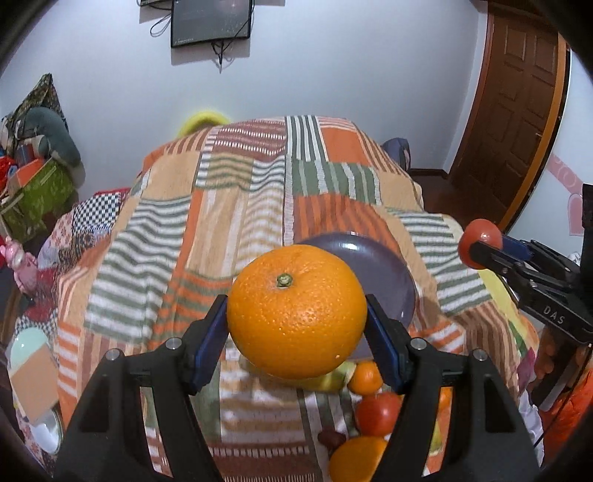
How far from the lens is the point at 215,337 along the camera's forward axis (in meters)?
0.084

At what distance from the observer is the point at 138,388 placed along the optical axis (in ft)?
0.180

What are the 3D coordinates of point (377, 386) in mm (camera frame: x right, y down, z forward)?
(78, 145, 180)

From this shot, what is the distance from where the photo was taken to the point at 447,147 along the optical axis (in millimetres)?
1710

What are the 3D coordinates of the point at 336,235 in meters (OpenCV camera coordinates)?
(0.058, -0.006, 0.343)

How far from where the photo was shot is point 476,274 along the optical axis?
0.319 meters

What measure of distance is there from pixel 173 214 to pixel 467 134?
226.1cm

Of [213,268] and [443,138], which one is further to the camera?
[443,138]

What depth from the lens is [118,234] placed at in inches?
11.20

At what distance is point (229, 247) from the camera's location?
341 mm

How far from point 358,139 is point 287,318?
2.109ft

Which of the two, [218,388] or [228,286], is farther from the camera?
[228,286]

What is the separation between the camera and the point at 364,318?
94mm

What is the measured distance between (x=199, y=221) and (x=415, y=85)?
169.9cm

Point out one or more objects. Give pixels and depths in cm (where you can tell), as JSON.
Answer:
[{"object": "pale wall", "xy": [334, 82], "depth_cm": 110.3}, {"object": "large orange", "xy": [297, 310], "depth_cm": 8.4}, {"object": "striped patchwork blanket", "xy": [222, 208], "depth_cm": 37.9}, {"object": "wooden door", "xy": [519, 111]}, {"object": "dark purple plate", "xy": [386, 267], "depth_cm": 30.9}]

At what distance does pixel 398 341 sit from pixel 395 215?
0.385 metres

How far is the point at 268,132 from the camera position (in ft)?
1.799

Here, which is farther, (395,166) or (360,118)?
(360,118)
